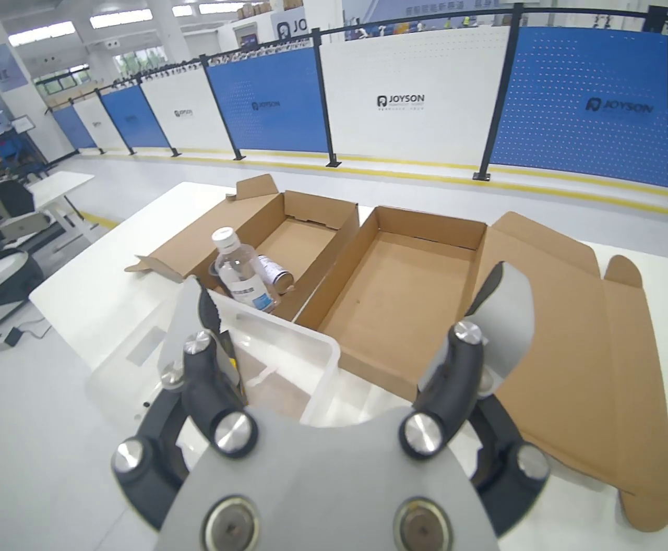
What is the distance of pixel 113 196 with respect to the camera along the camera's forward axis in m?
3.168

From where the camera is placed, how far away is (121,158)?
4404 millimetres

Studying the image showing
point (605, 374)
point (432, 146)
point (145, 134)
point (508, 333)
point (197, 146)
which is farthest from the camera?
point (145, 134)

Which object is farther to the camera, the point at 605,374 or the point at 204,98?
the point at 204,98

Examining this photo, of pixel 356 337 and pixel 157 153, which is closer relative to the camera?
pixel 356 337

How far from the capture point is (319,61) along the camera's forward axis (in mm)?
2120

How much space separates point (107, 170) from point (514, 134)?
5789mm

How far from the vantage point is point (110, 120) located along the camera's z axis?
4.081m

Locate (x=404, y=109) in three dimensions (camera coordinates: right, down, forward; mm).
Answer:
(599, -1329, 2091)

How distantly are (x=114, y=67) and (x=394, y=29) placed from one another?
19.488ft

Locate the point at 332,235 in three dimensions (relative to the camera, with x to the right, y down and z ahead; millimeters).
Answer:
(-3, -70, 583)

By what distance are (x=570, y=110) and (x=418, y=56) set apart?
1.117m

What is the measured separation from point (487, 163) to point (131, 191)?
4.142m

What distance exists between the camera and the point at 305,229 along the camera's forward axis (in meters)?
0.613

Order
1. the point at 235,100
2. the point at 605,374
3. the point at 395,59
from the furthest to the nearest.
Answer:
1. the point at 235,100
2. the point at 395,59
3. the point at 605,374

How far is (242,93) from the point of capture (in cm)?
268.7

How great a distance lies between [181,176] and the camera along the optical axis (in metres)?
3.304

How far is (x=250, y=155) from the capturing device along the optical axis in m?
3.403

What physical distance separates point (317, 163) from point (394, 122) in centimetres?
97.3

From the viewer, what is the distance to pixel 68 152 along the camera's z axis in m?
5.277

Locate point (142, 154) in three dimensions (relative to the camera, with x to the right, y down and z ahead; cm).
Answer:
(-349.7, -203.5, 437.3)

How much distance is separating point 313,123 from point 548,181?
2.176 m

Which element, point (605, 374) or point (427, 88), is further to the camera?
point (427, 88)
